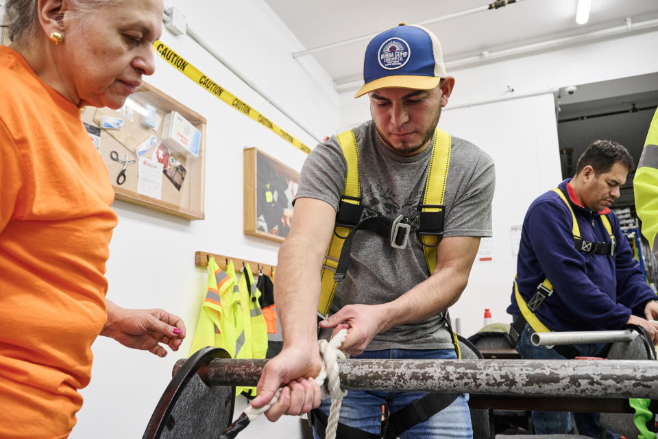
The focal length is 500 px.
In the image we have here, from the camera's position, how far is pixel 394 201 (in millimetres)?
1438

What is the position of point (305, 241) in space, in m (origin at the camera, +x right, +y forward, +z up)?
(-0.06, 1.25, -0.05)

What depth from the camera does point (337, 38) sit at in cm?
516

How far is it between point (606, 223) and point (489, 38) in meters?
3.13

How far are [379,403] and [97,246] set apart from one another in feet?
2.73

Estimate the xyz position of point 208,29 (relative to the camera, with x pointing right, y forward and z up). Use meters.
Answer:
(-0.88, 3.62, 1.38)

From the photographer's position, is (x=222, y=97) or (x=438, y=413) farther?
(x=222, y=97)

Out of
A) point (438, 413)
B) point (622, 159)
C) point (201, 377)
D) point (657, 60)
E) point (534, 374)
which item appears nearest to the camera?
point (534, 374)

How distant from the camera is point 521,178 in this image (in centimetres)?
523

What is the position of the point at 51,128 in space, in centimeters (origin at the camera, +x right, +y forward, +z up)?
(-48, 87, 16)

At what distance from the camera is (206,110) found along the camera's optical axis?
3520 mm

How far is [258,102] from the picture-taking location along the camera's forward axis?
13.9ft

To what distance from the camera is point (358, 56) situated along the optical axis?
5.56 meters

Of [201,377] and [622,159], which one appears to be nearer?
[201,377]

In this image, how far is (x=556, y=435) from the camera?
82.4 inches

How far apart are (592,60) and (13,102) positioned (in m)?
5.62

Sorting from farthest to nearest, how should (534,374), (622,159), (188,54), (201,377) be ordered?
(188,54) → (622,159) → (201,377) → (534,374)

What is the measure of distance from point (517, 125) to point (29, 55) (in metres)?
5.15

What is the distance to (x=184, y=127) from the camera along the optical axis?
3172mm

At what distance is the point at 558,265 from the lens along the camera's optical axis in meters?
2.44

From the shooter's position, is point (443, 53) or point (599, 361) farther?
point (443, 53)

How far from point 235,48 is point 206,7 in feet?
1.39

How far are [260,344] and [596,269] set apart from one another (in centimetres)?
211
